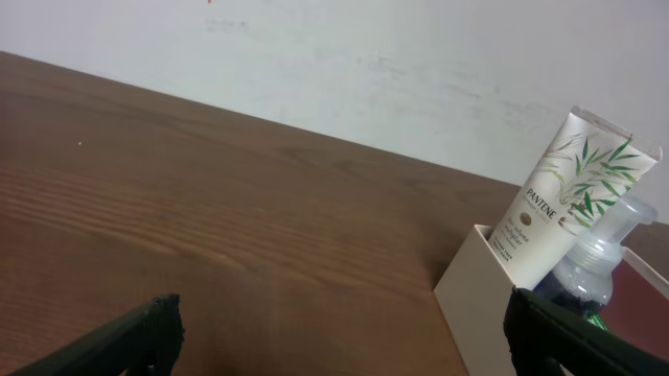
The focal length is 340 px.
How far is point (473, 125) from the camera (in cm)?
60.1
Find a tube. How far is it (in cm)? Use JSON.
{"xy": [596, 160], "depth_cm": 22.1}
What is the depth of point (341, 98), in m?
0.579
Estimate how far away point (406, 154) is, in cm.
63.2
